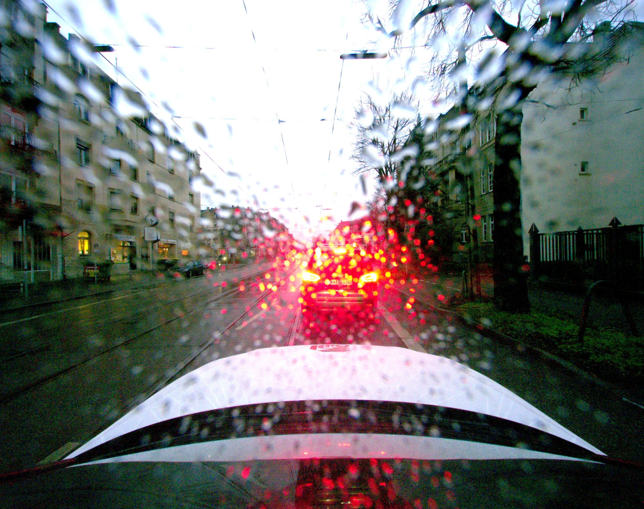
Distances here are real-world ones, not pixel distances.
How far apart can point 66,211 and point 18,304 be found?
1188 centimetres

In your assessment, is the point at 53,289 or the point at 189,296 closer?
the point at 189,296

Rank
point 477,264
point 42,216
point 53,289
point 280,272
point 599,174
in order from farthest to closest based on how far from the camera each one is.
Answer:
point 280,272 → point 599,174 → point 42,216 → point 53,289 → point 477,264

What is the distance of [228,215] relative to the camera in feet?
178

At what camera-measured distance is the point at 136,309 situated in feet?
23.8

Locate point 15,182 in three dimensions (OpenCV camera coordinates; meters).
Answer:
(-18.75, -4.20, 14.54)

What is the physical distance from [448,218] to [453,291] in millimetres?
14903

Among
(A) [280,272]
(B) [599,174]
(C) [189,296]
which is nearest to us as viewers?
(C) [189,296]

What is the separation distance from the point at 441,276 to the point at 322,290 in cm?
1129

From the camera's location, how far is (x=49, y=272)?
53.5ft

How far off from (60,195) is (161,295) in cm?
1473

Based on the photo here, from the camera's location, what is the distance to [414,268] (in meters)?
20.1

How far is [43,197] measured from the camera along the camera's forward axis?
51.7 feet

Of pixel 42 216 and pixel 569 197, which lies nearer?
pixel 42 216

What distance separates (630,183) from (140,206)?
38113 millimetres

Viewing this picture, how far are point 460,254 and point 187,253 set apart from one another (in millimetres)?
34156

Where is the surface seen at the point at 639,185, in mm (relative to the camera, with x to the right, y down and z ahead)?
(19448, -4143, 14994)

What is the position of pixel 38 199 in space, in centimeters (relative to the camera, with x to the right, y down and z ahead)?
(-1852, -339, 1552)

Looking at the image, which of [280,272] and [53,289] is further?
[280,272]

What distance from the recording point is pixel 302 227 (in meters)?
38.6

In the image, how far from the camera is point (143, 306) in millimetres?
7709

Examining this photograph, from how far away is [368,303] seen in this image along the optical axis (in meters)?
5.25

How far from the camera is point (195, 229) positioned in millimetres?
36339
